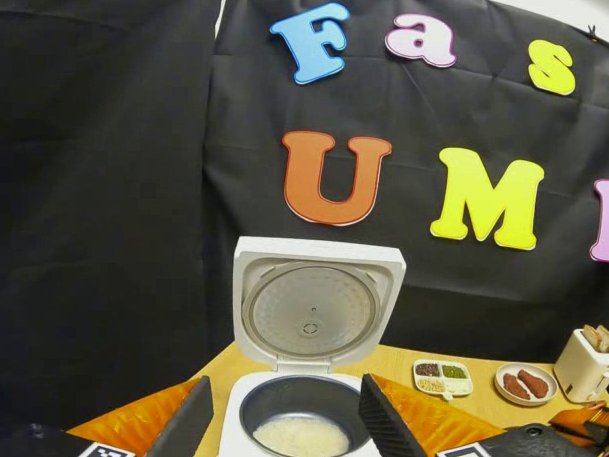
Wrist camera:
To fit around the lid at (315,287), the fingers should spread 0.221 m.
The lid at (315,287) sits 0.413 m from the camera.
